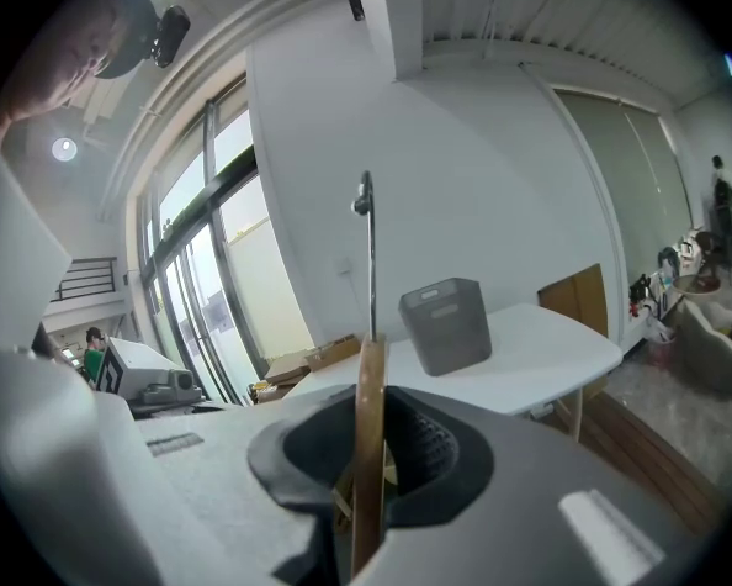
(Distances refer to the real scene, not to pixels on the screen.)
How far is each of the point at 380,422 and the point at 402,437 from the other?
0.01 meters

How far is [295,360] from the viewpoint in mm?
1074

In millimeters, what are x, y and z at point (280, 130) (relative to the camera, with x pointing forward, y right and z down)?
(1095, -670, -1243)

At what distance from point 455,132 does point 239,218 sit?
202.8cm

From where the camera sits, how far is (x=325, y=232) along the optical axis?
43.51 inches

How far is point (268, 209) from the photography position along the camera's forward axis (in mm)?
1155

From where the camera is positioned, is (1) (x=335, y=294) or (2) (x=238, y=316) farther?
(2) (x=238, y=316)

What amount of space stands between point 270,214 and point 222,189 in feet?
3.79

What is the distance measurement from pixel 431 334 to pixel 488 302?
681 mm

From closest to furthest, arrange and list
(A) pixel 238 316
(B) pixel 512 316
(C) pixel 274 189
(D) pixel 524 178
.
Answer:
(B) pixel 512 316 < (D) pixel 524 178 < (C) pixel 274 189 < (A) pixel 238 316

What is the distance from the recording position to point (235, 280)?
1.72 meters

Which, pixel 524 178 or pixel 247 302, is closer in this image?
pixel 524 178

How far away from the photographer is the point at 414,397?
3.41 inches

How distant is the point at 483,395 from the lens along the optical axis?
368mm

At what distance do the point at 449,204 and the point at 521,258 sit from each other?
53.6 centimetres

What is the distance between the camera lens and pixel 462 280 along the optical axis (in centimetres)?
66.8

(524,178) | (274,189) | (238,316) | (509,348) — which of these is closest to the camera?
(509,348)

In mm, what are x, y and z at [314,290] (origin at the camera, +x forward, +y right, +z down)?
(1161, -324, -16)

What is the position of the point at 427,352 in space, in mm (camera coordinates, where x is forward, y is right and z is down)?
(523, 181, 177)

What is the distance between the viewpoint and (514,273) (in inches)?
35.33

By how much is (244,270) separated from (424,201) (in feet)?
5.64

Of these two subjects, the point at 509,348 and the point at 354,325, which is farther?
the point at 354,325

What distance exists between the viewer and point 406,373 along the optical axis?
0.63m
